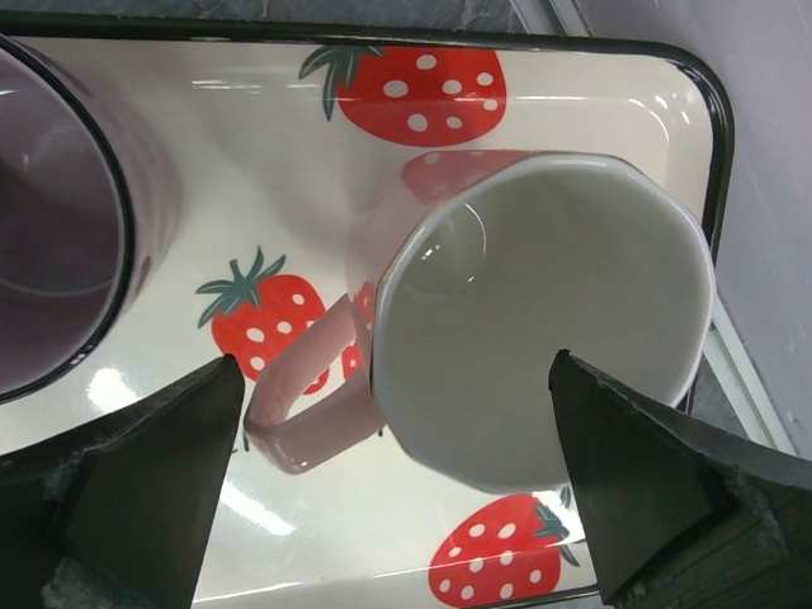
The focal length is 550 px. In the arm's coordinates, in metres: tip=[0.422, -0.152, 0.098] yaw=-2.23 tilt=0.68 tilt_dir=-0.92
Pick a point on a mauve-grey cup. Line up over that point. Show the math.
Mauve-grey cup: at (18, 237)
Where the gripper would land: (356, 299)
Offset right in the image ≈ -0.120 m
Offset up in the image ≈ 0.030 m
Image right, in the arm's axes = (cos(yaw), sin(yaw)) = (cos(-2.23), sin(-2.23)) = (-0.612, -0.790)
Image up, in the arm's axes = (-sin(yaw), cos(yaw)) = (0.790, -0.612)
Move = offset right * image right + offset up * image up = -0.120 * (-0.612, -0.790) + 0.030 * (0.790, -0.612) = (0.097, 0.076) m
New position = tip + move = (0.422, -0.152) + (0.097, 0.076) = (0.519, -0.076) m
Distance to move = sqrt(0.097^2 + 0.076^2) = 0.123 m
Lined up before the move (within 0.02 m)? 0.123 >= 0.02, so no
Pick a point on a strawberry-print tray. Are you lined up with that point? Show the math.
Strawberry-print tray: at (287, 117)
Where the gripper would land: (356, 299)
Offset right in the image ≈ -0.025 m
Offset up in the image ≈ 0.072 m
Image right, in the arm's axes = (cos(yaw), sin(yaw)) = (cos(-2.23), sin(-2.23)) = (-0.612, -0.790)
Image up, in the arm's axes = (-sin(yaw), cos(yaw)) = (0.790, -0.612)
Move = offset right * image right + offset up * image up = -0.025 * (-0.612, -0.790) + 0.072 * (0.790, -0.612) = (0.072, -0.024) m
New position = tip + move = (0.422, -0.152) + (0.072, -0.024) = (0.494, -0.176) m
Distance to move = sqrt(0.072^2 + (-0.024)^2) = 0.076 m
Lined up (within 0.02 m)? 0.076 >= 0.02, so no
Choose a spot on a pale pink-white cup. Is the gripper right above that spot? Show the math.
Pale pink-white cup: at (529, 254)
Where the gripper would land: (356, 299)
Offset right in the image ≈ 0.056 m
Offset up in the image ≈ 0.023 m
Image right, in the arm's axes = (cos(yaw), sin(yaw)) = (cos(-2.23), sin(-2.23)) = (-0.612, -0.790)
Image up, in the arm's axes = (-sin(yaw), cos(yaw)) = (0.790, -0.612)
Move = offset right * image right + offset up * image up = 0.056 * (-0.612, -0.790) + 0.023 * (0.790, -0.612) = (-0.016, -0.058) m
New position = tip + move = (0.422, -0.152) + (-0.016, -0.058) = (0.406, -0.210) m
Distance to move = sqrt((-0.016)^2 + (-0.058)^2) = 0.060 m
Lined up (within 0.02 m)? 0.060 >= 0.02, so no
